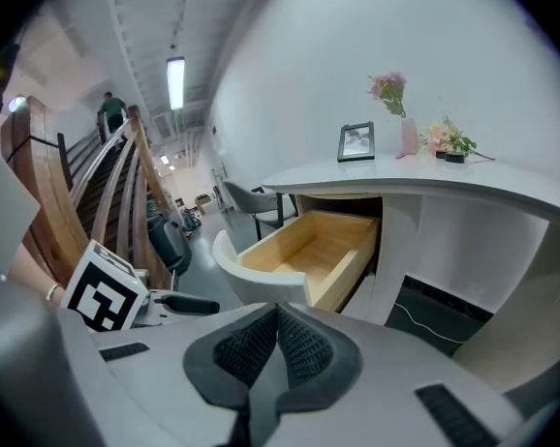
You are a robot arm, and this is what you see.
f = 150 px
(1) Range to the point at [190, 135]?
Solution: Approx. 3.44 m.
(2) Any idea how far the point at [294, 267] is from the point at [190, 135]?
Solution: Approx. 4.77 m.
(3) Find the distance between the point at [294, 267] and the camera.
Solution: Approx. 0.42 m.
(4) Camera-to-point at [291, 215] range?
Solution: Approx. 1.14 m.
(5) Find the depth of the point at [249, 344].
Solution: Approx. 0.07 m.
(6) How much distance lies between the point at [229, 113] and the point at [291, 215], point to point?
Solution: Approx. 1.87 m.
